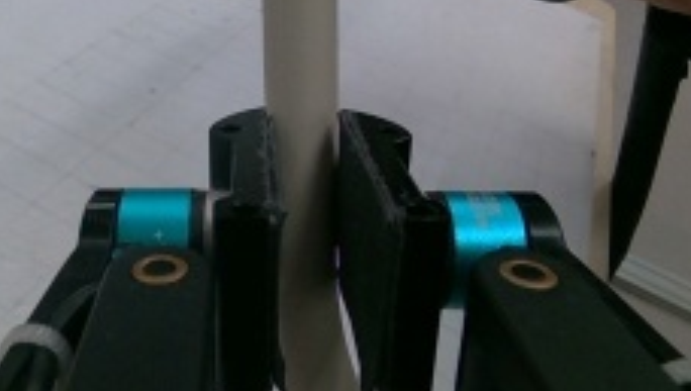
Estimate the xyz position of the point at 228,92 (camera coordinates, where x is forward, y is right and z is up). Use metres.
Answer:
(0.307, -0.056, 0.049)

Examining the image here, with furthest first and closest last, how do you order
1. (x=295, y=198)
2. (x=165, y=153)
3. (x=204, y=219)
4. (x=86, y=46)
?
1. (x=86, y=46)
2. (x=165, y=153)
3. (x=295, y=198)
4. (x=204, y=219)

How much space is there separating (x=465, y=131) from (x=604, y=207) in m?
0.07

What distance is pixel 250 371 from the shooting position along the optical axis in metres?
0.08

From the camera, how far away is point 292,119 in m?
0.10

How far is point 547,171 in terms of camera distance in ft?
1.10

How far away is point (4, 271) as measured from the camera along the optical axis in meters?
0.20

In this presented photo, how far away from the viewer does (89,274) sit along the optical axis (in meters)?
0.07

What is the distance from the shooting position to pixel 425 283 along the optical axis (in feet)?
0.25

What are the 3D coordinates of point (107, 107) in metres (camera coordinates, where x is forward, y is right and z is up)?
(0.272, -0.103, 0.038)

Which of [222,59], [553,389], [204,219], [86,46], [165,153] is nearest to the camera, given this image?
[553,389]

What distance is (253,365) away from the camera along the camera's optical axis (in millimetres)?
80

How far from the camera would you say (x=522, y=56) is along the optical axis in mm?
422

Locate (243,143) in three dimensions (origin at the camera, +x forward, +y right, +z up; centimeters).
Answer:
(8.8, -1.4, 0.7)

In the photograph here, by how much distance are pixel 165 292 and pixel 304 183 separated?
0.124 ft

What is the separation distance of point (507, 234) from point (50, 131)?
222 mm

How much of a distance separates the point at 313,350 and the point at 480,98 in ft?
0.95

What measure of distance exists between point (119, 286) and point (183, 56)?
271 millimetres

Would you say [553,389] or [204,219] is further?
[204,219]

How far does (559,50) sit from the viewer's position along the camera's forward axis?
0.44 m

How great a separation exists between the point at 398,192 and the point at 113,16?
0.949 feet

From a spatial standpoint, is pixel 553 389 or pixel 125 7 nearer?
pixel 553 389

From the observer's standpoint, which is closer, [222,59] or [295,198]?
[295,198]
